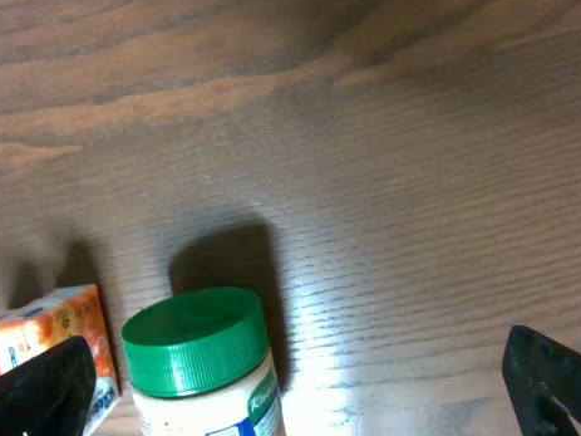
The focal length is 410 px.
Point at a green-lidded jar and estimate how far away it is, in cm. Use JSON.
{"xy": [200, 365], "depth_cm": 15.9}
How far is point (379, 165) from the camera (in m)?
0.206
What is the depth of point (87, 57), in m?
0.209
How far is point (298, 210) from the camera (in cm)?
21.3
